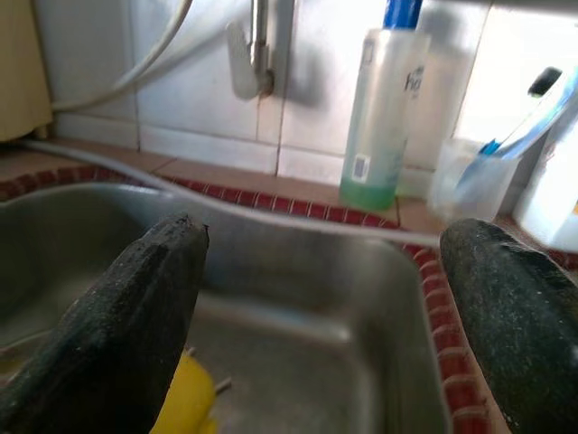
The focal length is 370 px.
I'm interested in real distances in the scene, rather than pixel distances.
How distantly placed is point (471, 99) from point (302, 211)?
21.9 centimetres

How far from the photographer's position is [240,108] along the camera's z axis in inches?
17.37

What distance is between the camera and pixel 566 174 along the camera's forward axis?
329 millimetres

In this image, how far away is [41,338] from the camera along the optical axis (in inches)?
14.75

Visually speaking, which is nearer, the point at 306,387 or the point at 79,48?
the point at 306,387

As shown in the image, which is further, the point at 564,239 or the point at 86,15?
the point at 86,15

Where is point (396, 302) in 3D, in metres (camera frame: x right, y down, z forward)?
(0.101, 0.082, 0.329)

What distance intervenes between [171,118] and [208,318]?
0.836 feet

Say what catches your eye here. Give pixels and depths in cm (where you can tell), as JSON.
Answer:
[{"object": "bottle", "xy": [384, 108], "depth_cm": 34.5}, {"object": "clear cup", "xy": [470, 180]}]

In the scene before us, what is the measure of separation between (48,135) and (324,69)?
1.270 ft

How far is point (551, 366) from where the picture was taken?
60mm

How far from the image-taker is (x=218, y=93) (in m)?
0.439

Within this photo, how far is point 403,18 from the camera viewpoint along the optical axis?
1.062ft

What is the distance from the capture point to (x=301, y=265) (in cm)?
39.6

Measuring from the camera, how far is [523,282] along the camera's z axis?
0.226 feet

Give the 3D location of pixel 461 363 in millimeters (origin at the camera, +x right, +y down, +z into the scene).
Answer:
(105, 91, 214)

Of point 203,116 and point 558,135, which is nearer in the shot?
point 558,135

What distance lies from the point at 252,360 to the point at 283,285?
87 mm
